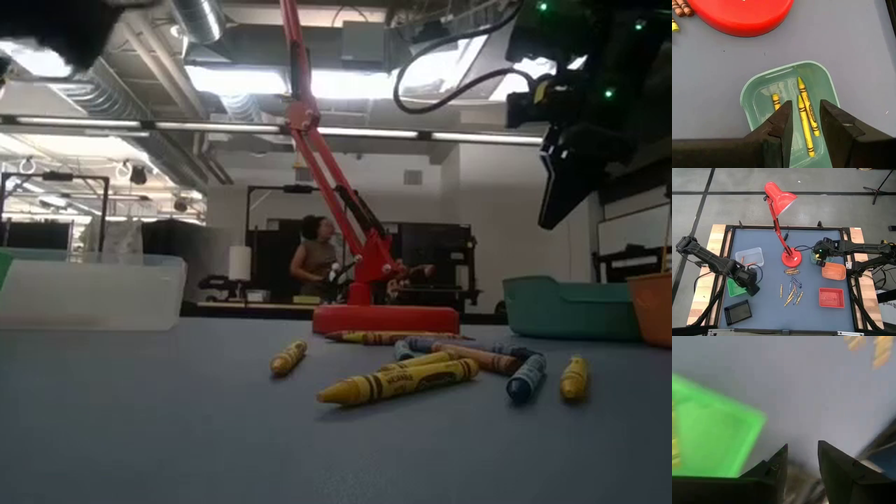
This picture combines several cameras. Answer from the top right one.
1. Which direction and how far sideways to align the fingertips with the teal tray located at (752, 100)? [cm]
6.3 left
2. Along the approach direction, how far is the teal tray located at (752, 100) past the fingertips? [cm] Just the number.
8.7
